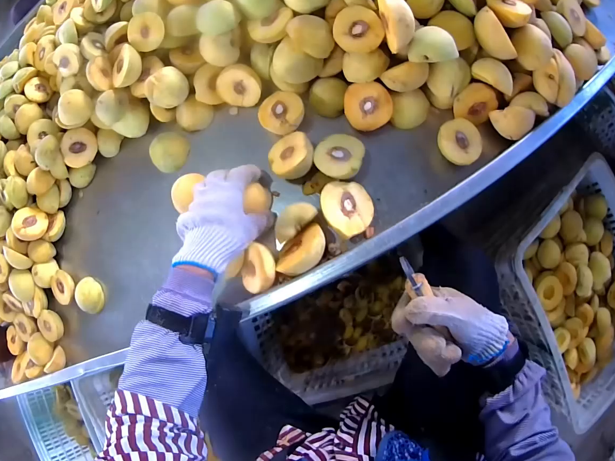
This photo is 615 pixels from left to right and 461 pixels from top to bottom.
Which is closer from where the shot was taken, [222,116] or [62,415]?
[222,116]

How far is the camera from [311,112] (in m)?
0.470

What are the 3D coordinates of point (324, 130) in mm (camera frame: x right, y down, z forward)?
(27, -141, 458)

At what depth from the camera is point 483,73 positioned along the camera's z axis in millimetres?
341

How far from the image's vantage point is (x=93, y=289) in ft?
1.532

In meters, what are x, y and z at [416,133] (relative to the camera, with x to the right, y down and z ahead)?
(0.159, -0.131, 0.435)

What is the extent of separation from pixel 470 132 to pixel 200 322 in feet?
1.317

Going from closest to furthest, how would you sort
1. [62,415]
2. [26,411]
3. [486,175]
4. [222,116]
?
[486,175], [222,116], [26,411], [62,415]

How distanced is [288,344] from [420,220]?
19.33 inches

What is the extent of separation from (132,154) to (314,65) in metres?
0.347

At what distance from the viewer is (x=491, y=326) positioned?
303 millimetres

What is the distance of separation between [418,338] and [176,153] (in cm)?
42.2

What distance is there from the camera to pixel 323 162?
40.9cm

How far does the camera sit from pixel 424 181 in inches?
16.89

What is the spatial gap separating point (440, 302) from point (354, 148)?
22.0 cm

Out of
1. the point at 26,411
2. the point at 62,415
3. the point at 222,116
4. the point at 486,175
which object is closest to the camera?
the point at 486,175

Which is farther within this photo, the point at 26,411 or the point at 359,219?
the point at 26,411

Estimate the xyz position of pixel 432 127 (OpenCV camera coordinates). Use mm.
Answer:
(184, -139, 432)

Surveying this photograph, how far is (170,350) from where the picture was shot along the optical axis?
29.2cm

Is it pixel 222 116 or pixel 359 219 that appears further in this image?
pixel 222 116

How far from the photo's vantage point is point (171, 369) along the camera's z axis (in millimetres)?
285

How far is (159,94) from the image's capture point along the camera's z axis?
41.5 centimetres

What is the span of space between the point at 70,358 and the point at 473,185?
747 mm
